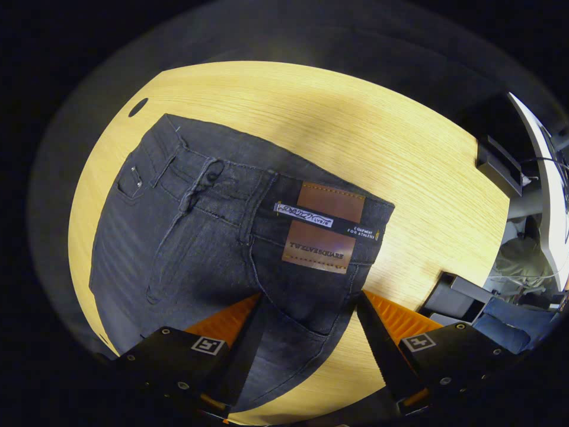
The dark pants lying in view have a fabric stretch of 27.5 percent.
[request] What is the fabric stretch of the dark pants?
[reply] 27.5 percent
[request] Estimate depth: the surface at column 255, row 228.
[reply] ~0.150 metres
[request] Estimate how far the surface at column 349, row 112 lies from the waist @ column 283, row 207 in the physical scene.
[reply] ~0.127 metres
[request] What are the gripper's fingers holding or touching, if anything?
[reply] The fingers are open over the dark pants and don't appear to be gripping anything.
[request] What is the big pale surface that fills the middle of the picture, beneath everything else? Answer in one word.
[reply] Table
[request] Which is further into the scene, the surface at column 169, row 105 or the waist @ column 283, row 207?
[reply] The surface at column 169, row 105
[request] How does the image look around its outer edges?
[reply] Dark, with fisheye distortion
